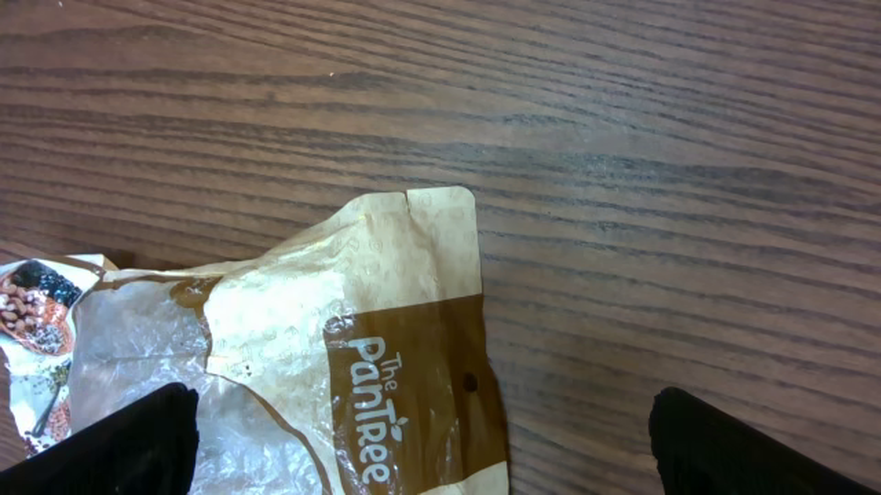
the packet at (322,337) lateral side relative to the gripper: Left
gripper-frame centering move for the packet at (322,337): 1.6 inches left, then 1.0 inches down
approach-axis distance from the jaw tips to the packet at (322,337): 2.3 inches
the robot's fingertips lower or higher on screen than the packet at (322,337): Lower
